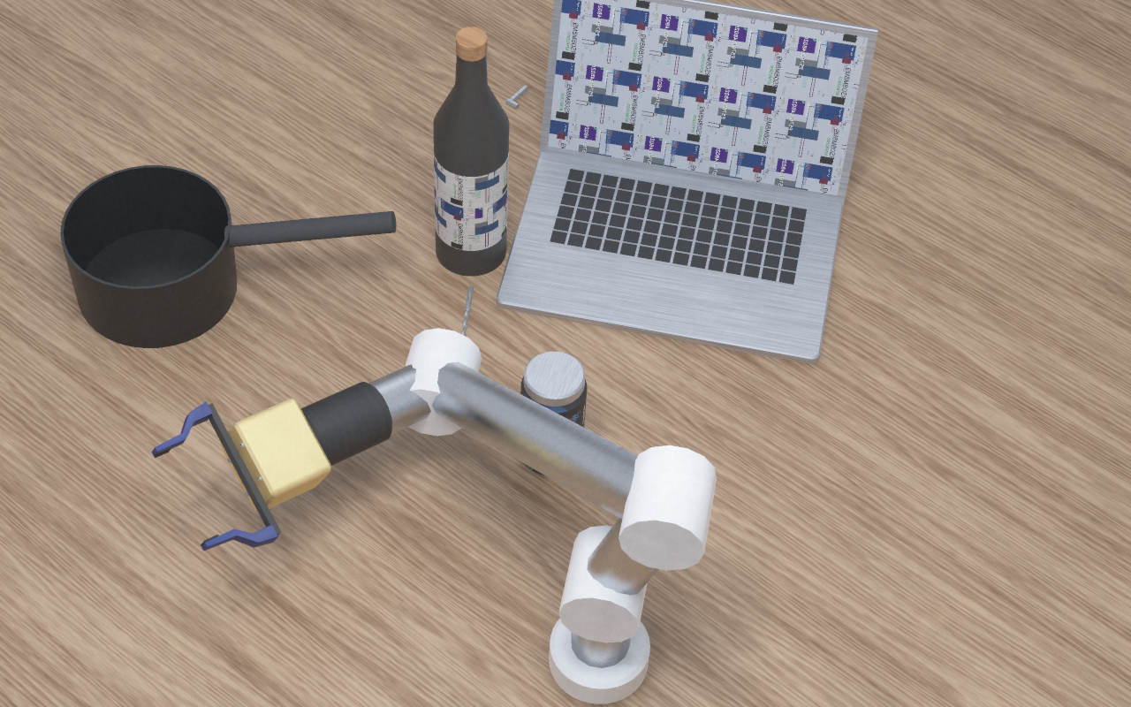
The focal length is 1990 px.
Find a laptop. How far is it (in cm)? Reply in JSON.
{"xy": [691, 172], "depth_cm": 219.2}
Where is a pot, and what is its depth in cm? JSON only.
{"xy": [166, 246], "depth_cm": 211.3}
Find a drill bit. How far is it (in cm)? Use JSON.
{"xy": [467, 308], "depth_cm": 207.2}
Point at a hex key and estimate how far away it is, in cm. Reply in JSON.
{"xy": [516, 96], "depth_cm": 227.5}
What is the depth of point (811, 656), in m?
1.830
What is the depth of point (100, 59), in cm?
229.6
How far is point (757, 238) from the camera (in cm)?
214.2
